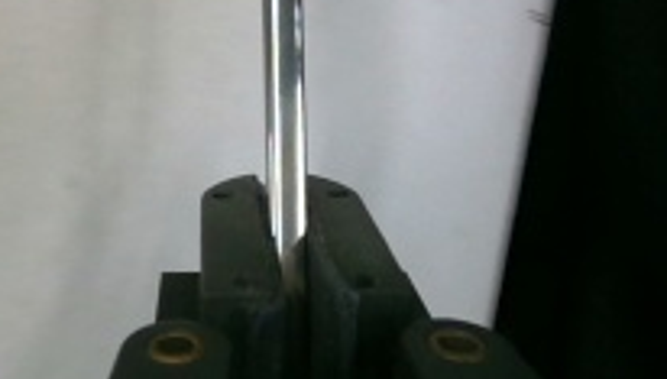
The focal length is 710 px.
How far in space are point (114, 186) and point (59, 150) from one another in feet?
0.047

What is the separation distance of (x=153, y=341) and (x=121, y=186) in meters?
0.077

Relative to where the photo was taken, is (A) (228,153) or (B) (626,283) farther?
(B) (626,283)

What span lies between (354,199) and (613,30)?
5.71 inches

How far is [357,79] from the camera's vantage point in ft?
0.503

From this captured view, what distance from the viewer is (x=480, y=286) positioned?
145mm

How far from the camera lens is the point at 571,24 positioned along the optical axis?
218 mm

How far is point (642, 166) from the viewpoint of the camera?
215 millimetres

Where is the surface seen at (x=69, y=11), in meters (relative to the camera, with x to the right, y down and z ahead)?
(-0.058, -0.040, 0.148)

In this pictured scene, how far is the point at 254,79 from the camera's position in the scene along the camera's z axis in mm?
150

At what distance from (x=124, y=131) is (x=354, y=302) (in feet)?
0.278

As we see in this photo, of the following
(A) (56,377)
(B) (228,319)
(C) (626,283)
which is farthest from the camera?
(C) (626,283)

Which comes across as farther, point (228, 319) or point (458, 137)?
point (458, 137)

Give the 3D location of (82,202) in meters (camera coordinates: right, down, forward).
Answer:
(-0.052, 0.003, 0.138)

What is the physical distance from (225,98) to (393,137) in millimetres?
36

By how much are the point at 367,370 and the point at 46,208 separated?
8.8 cm

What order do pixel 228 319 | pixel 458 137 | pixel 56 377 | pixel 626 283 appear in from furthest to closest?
pixel 626 283 → pixel 458 137 → pixel 56 377 → pixel 228 319

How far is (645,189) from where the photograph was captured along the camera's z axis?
21.4 cm

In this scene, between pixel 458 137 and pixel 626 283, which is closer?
pixel 458 137

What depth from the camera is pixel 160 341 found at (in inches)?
2.77

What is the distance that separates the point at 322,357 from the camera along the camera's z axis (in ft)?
0.273

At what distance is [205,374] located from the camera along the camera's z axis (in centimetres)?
6.6

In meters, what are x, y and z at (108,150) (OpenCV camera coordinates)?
(-0.047, -0.008, 0.142)
